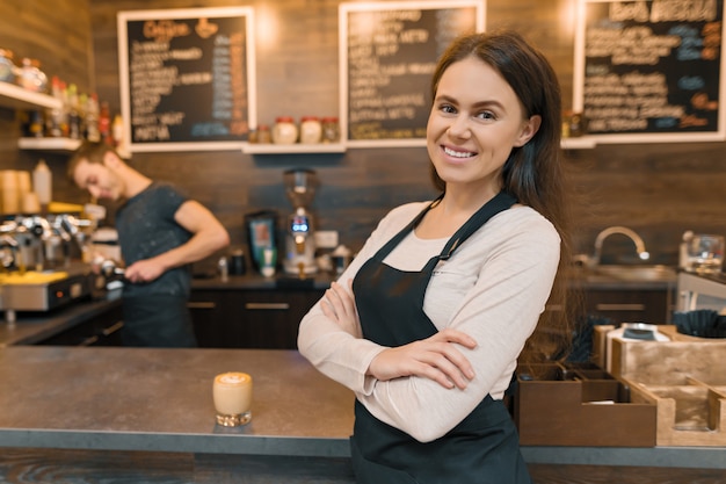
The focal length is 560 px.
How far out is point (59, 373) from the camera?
1.58 m

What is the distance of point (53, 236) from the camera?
2.78 metres

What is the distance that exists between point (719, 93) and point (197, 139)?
3.41 meters

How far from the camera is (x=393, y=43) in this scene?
3668 mm

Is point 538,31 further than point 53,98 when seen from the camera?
Yes

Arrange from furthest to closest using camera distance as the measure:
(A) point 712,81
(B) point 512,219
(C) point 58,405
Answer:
(A) point 712,81, (C) point 58,405, (B) point 512,219

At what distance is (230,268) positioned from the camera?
147 inches

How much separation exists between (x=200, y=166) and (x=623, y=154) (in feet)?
9.40

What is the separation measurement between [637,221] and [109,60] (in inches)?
148

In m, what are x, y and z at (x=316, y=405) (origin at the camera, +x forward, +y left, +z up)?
(1.36, 0.11, -0.40)

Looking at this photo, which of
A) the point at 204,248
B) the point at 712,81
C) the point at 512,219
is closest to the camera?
the point at 512,219

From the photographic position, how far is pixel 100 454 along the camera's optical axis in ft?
4.35

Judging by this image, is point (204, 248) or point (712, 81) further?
point (712, 81)

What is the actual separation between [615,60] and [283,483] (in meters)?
3.38

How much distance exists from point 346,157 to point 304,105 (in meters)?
0.45

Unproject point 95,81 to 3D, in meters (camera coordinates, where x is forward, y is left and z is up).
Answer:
(3.93, 1.87, 1.12)

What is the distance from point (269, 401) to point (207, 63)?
2989mm

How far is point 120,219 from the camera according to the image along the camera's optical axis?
263cm

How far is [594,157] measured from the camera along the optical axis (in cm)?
373

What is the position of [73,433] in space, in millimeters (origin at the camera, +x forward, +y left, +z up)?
(1200, 619, -409)

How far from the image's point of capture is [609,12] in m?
3.54

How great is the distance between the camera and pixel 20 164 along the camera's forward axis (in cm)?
306

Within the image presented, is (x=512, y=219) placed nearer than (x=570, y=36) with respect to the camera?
Yes
